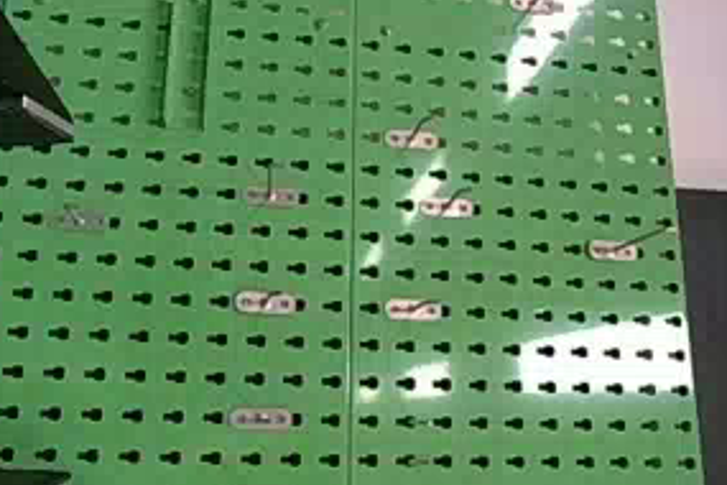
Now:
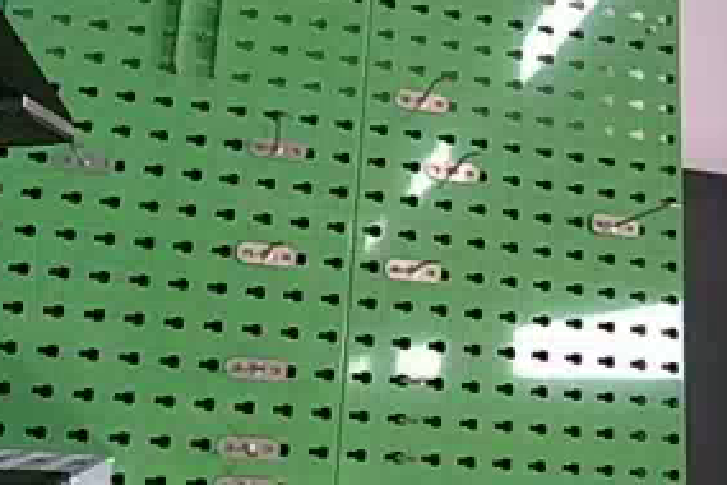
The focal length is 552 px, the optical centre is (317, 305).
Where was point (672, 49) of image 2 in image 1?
[655, 72]
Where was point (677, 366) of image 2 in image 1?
[687, 388]
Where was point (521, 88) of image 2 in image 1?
[509, 119]
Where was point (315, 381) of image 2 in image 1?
[321, 428]
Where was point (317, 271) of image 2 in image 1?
[317, 316]
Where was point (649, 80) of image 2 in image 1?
[635, 104]
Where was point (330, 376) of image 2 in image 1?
[336, 422]
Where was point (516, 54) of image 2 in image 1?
[501, 87]
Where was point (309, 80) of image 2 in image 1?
[298, 125]
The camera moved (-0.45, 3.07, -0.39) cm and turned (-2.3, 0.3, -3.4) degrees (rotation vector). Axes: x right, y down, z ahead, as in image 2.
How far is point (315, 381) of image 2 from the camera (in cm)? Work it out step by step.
Match in image 1: (321, 428)
Lens distortion: small
With the camera's turn undone = (321, 428) rotated by (2.3, -0.3, 3.4) degrees = (312, 405)
Shift in y = 405 − 381 = 24 px
Pixels from centre = 405 − 305 = 100 px
Depth = (focal length × move down − pixels from centre × move ahead) / shift = (552 × 3.07 − 100 × (-0.39)) / 24 = (1694.64 − (-39)) / 24 = 1733.64 / 24 = 72.2 cm
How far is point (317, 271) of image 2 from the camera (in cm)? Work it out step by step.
Match in image 1: (317, 316)
Lens distortion: small
With the camera's turn undone = (317, 316) rotated by (2.3, -0.3, 3.4) degrees = (314, 294)
Shift in y = 294 − 271 = 23 px
Pixels from centre = 294 − 305 = -11 px
Depth = (focal length × move down − pixels from centre × move ahead) / shift = (552 × 3.07 − (-11) × (-0.39)) / 23 = (1694.64 − 4.29) / 23 = 1690.35 / 23 = 73.5 cm
